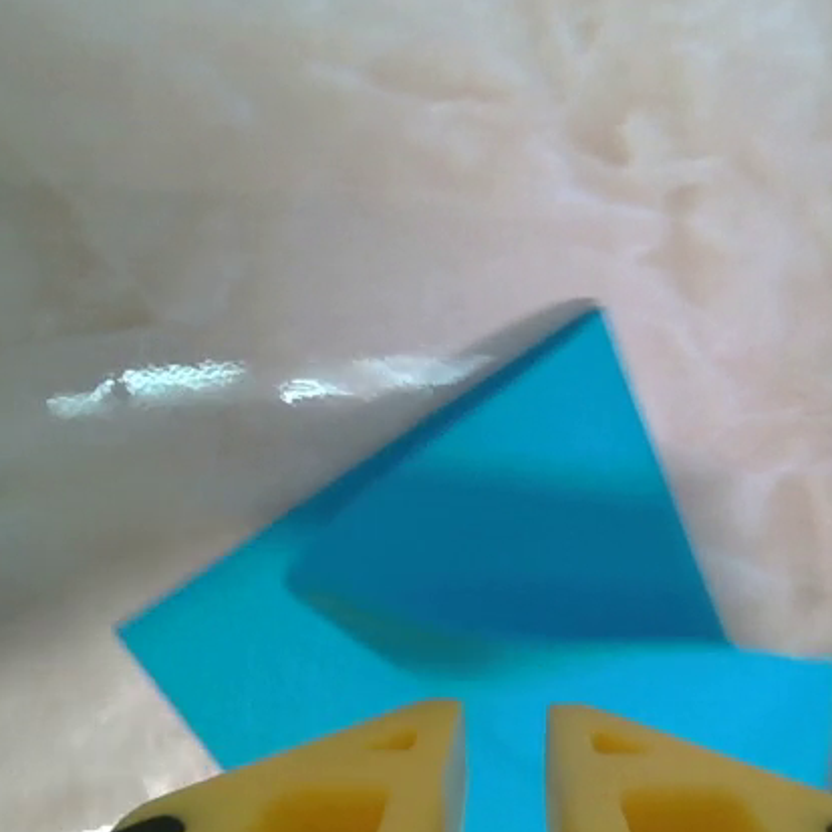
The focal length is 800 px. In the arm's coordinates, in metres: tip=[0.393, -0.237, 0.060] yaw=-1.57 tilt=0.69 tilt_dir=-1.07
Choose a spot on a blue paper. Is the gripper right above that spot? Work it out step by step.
Blue paper: at (454, 555)
Where the gripper would land: (360, 635)
Gap right in the picture ~ 0.017 m
Gap up in the picture ~ 0.010 m
Picture right, in the arm's axes = (cos(yaw), sin(yaw)) = (cos(-1.57), sin(-1.57)) = (0.001, -1.000)
Picture up, in the arm's axes = (-sin(yaw), cos(yaw)) = (1.000, 0.001)
Move = gap right * picture right + gap up * picture up = 0.017 * (0.001, -1.000) + 0.010 * (1.000, 0.001) = (0.010, -0.017) m
New position = tip + move = (0.393, -0.237) + (0.010, -0.017) = (0.403, -0.254) m
Length of the move = sqrt(0.010**2 + (-0.017)**2) = 0.01972 m
Lined up (within 0.02 m)? 0.01972 < 0.02, so yes
